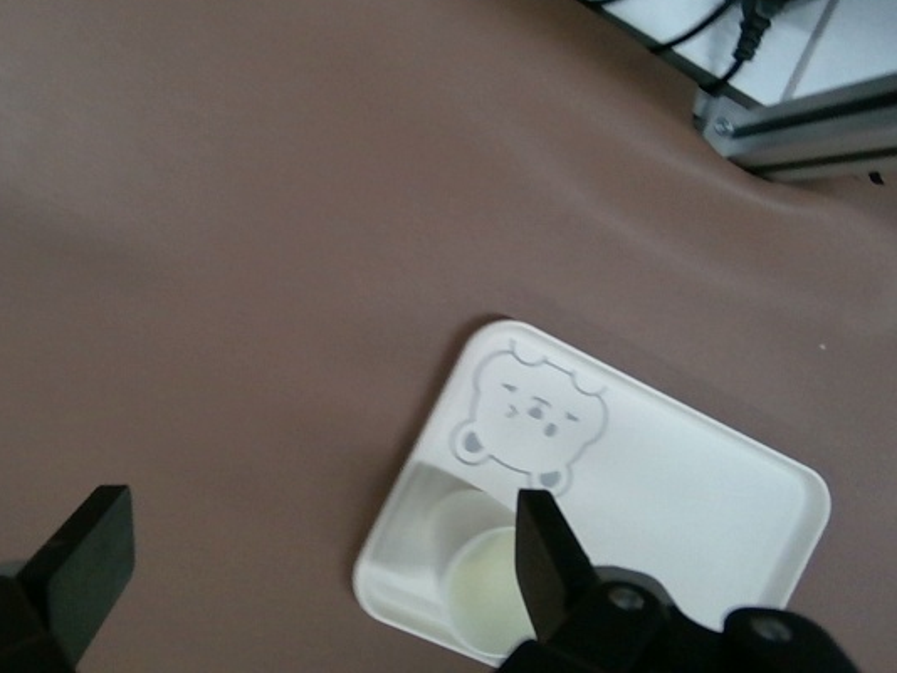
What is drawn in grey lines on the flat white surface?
A cartoon bear face
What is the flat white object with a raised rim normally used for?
It is normally used for carrying or serving food and drinks.
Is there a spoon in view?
No, there isn't one.
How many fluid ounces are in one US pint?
16 US fluid ounces
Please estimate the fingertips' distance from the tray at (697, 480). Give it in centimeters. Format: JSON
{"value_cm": 40.1}
